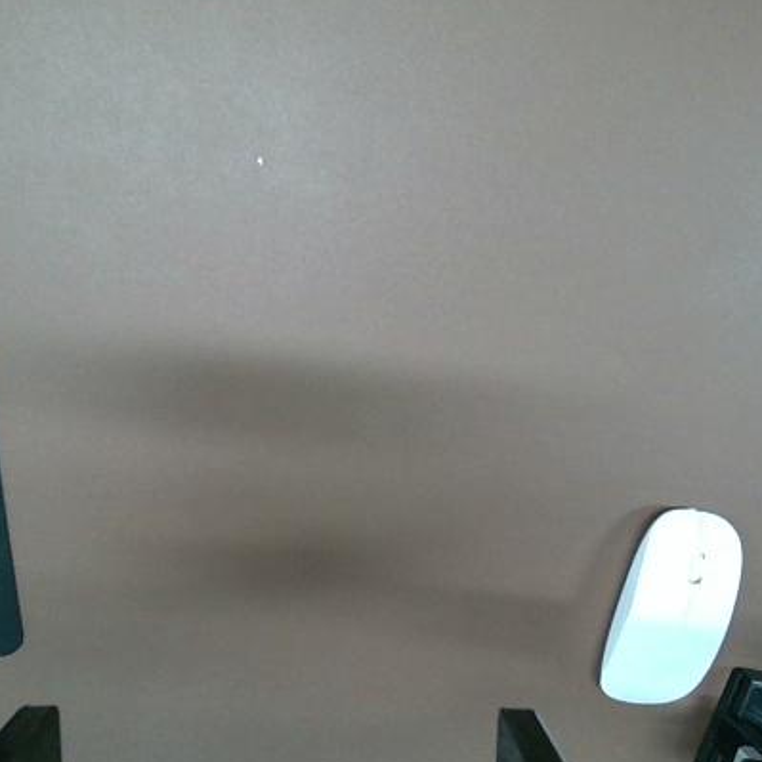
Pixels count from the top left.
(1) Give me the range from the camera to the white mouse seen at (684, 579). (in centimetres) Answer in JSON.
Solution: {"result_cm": 37.1}
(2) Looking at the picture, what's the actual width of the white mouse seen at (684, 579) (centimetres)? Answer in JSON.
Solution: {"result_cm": 5.9}
